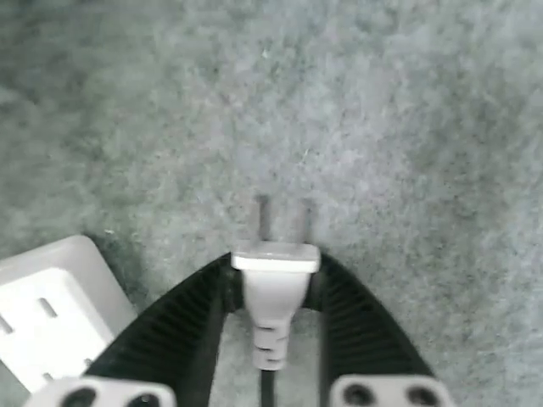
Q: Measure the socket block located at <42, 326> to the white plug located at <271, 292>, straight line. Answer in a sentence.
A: From the socket block located at <42, 326> to the white plug located at <271, 292> it is 0.066 meters.
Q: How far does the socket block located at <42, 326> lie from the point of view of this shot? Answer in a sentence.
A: The range from the camera to the socket block located at <42, 326> is 0.109 meters.
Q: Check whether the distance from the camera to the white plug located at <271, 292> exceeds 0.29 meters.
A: no
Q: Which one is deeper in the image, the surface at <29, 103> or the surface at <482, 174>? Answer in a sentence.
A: Depth comparison of the surface at <482, 174> and the surface at <29, 103>: the farther is the surface at <482, 174>.
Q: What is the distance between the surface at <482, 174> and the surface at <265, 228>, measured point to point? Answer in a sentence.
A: Measured point to point, the surface at <482, 174> and the surface at <265, 228> are 0.074 meters apart.
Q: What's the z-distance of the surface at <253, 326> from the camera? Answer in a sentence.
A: From the look of it, the surface at <253, 326> is 0.125 meters from the camera.
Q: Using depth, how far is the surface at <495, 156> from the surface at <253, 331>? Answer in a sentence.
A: Going straight from the surface at <495, 156> to the surface at <253, 331> covers 0.101 meters.
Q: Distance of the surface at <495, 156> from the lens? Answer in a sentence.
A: The distance between the lens and the surface at <495, 156> is 0.126 meters.
